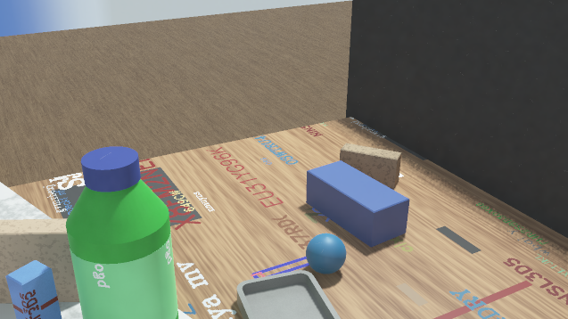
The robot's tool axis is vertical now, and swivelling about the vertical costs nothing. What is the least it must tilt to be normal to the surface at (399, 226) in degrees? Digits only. 90
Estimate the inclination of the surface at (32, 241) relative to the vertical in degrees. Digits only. 0
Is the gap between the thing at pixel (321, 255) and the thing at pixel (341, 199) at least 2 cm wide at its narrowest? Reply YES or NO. YES.
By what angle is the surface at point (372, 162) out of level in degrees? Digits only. 90
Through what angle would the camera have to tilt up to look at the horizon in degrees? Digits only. 25
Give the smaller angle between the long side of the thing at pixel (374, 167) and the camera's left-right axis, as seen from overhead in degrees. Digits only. 23
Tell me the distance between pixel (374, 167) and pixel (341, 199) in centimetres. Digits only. 8
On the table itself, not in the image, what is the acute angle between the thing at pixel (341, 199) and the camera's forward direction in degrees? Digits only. 35
